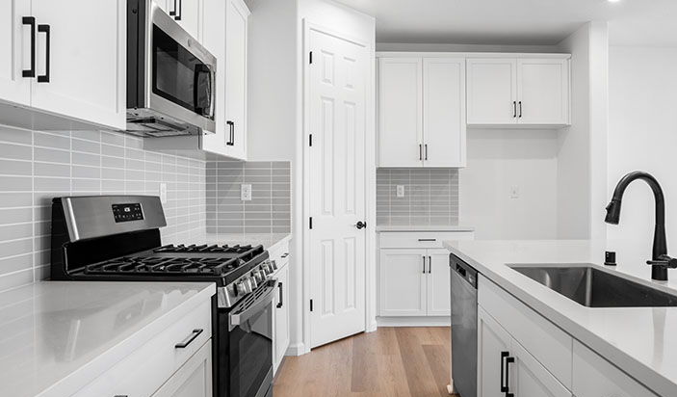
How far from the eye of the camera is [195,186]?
319cm

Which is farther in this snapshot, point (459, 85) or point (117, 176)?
point (459, 85)

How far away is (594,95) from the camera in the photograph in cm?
396

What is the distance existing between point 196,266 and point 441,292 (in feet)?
9.45

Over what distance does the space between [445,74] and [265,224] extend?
7.16 ft

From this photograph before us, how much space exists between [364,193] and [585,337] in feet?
9.38

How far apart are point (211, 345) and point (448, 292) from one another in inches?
114

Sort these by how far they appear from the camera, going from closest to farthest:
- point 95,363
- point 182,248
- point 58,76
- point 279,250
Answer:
1. point 95,363
2. point 58,76
3. point 182,248
4. point 279,250

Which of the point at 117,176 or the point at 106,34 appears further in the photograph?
the point at 117,176

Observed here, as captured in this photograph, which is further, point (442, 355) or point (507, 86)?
point (507, 86)

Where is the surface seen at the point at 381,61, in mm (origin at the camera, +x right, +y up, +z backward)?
(397, 1245, -4278)

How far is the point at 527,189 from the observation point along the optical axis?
4692 millimetres

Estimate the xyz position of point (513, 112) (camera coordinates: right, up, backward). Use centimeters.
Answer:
(163, 80, -433)

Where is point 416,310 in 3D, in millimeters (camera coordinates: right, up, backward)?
(690, -984, -4191)

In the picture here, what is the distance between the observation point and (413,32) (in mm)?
4381

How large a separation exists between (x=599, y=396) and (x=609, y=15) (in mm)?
3816

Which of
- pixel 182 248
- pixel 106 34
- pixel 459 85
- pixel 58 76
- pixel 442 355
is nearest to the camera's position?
pixel 58 76

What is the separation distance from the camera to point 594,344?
3.22ft

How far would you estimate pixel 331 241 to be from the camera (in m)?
3.61

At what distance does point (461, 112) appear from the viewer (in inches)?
169

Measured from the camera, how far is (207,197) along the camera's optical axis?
3.41m

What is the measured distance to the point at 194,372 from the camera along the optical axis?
1450mm

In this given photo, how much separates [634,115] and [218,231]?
13.6ft
